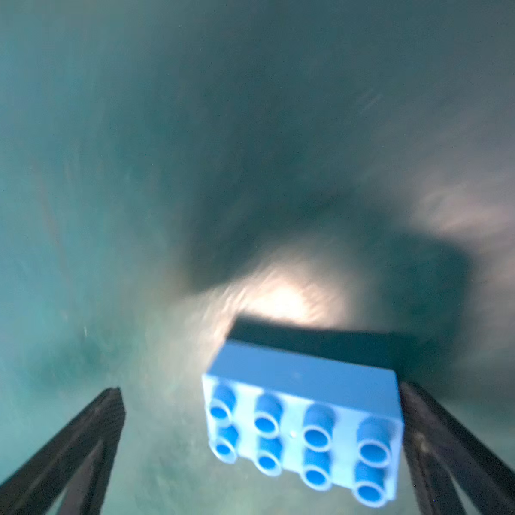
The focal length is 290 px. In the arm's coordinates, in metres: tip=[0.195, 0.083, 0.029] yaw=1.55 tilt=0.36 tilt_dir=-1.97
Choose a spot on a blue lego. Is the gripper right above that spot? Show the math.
Blue lego: at (303, 413)
Where the gripper would land: (243, 406)
Error right in the picture: about 0.019 m
Error up in the picture: about 0.004 m
Picture right, in the arm's axes = (cos(yaw), sin(yaw)) = (cos(1.55), sin(1.55)) = (0.021, 1.000)
Picture up, in the arm's axes = (-sin(yaw), cos(yaw)) = (-1.000, 0.021)
Move = error right * picture right + error up * picture up = 0.019 * (0.021, 1.000) + 0.004 * (-1.000, 0.021) = (-0.004, 0.019) m
Goal = tip + move = (0.195, 0.083) + (-0.004, 0.019) = (0.191, 0.102) m
Length of the move = sqrt((-0.004)^2 + 0.019^2) = 0.019 m
Lined up (within 0.02 m)? 0.019 < 0.02, so yes
